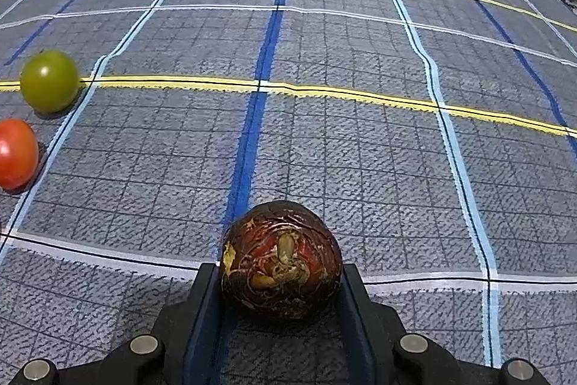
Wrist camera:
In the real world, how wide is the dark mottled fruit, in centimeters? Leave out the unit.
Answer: 3.7
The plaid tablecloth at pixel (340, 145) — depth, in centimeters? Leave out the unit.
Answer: 17.3
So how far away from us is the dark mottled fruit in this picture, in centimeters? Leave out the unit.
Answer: 10.0
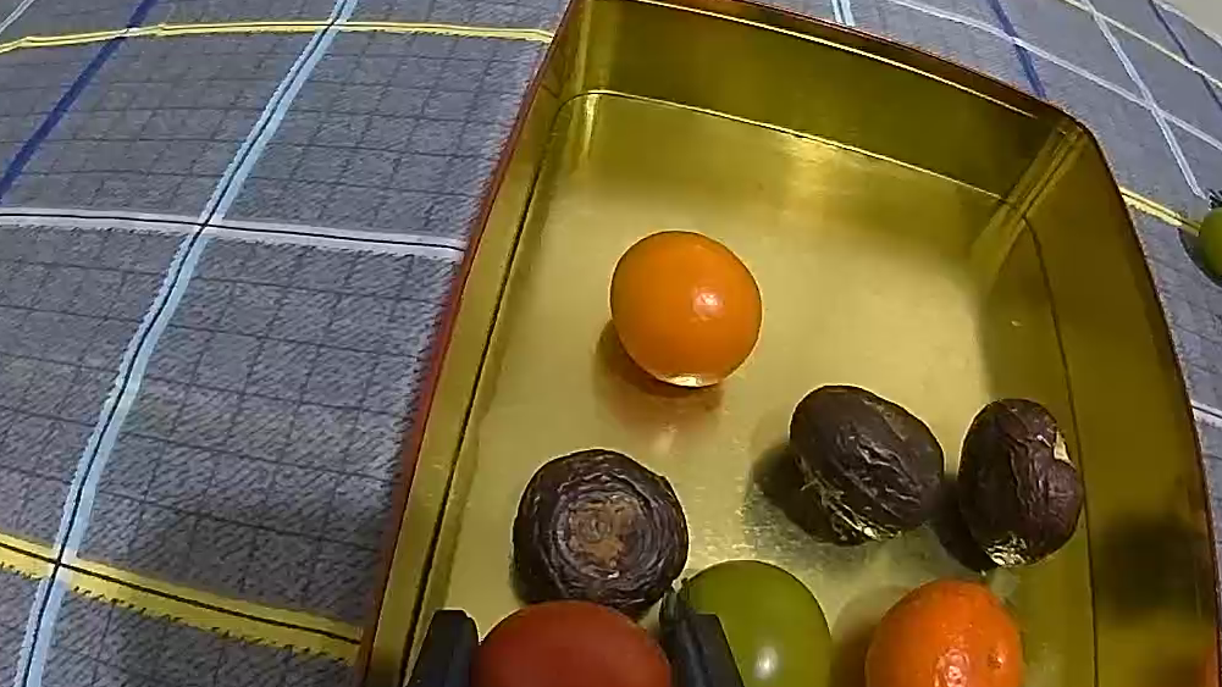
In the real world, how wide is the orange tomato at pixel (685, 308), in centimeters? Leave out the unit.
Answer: 3.6
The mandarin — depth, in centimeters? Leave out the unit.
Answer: 13.1
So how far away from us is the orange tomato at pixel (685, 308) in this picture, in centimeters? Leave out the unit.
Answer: 16.4
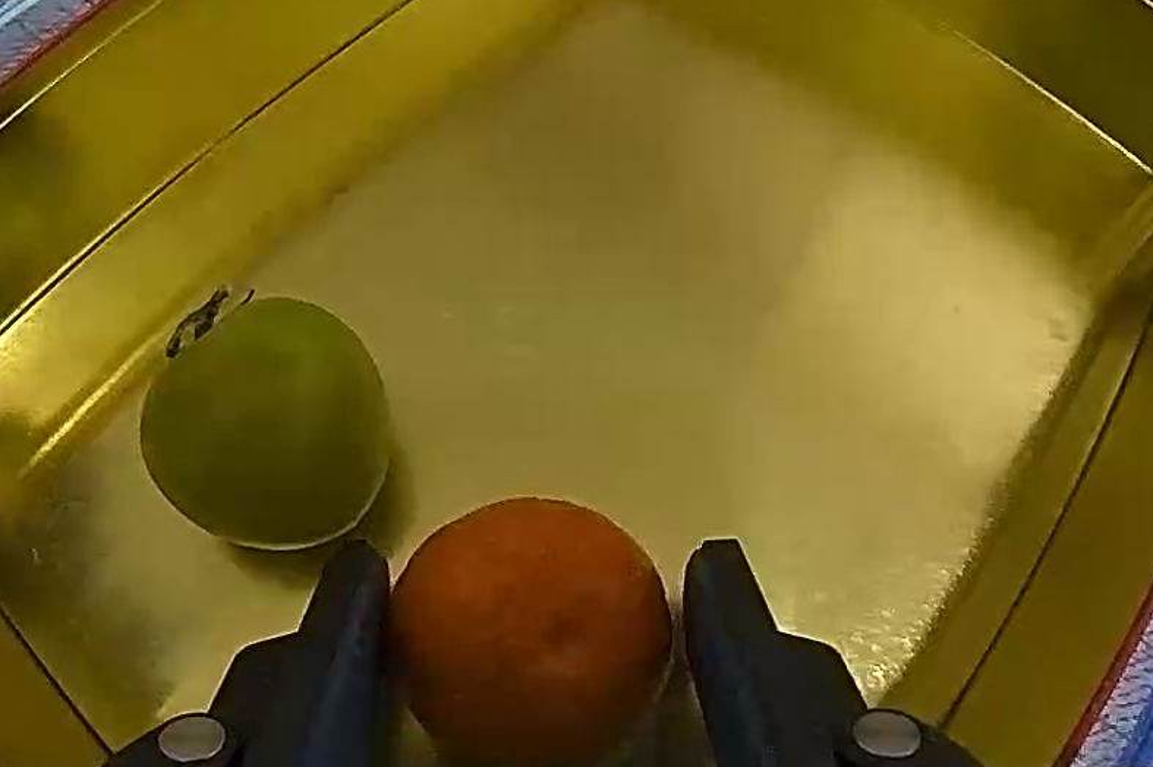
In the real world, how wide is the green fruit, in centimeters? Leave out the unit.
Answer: 3.6
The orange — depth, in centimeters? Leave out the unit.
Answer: 10.1
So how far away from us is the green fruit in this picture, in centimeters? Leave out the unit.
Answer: 11.8
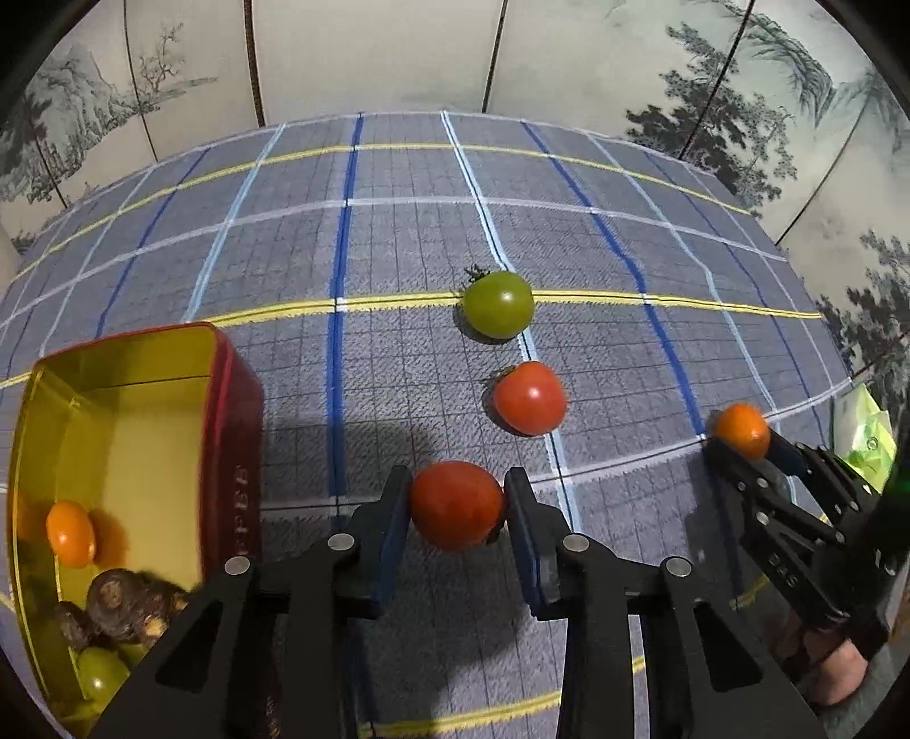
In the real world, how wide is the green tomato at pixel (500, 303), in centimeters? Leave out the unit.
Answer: 3.8
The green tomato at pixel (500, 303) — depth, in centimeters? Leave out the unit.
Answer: 16.5
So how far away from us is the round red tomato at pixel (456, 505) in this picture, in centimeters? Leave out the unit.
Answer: 9.8
